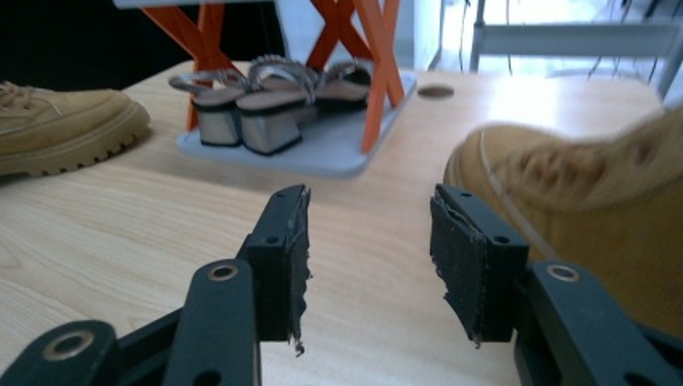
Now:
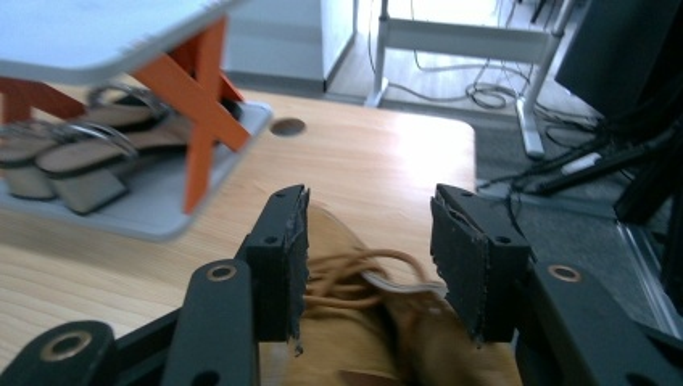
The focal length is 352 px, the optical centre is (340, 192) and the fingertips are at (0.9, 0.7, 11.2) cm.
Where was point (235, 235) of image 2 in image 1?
[408, 175]
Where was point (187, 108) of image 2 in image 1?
[375, 44]
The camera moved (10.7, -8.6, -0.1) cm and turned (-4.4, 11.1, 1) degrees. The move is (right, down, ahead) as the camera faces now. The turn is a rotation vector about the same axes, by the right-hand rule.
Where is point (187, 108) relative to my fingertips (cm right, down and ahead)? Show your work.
Match in image 1: (375, 44)
Lens distortion: small
With the camera's turn undone = (375, 44) rotated by (4.4, -11.1, -1) degrees = (304, 11)
Parallax in x = 304 - 187 = 117 px
Pixels from centre = 304 - 340 = -36 px
Depth = (focal length × move right - pixels from centre × move ahead) / parallax = (352 × 10.7 - (-36) × (-0.1)) / 117 = (3766.4 - 3.6) / 117 = 3762.8 / 117 = 32.2 cm
Right of the camera = (x - centre x) × depth / focal length = (187 - 340) × 32.2 / 352 = -14.0 cm
Down from the camera = (y - centre y) × depth / focal length = (108 - 192) × 32.2 / 352 = -7.7 cm
From the fingertips = (right, down, depth) - fingertips = (-14.0, -7.7, 32.2) - (0.9, 0.7, 11.2) = (-14.9, -8.4, 21.0) cm
Between the fingers? no
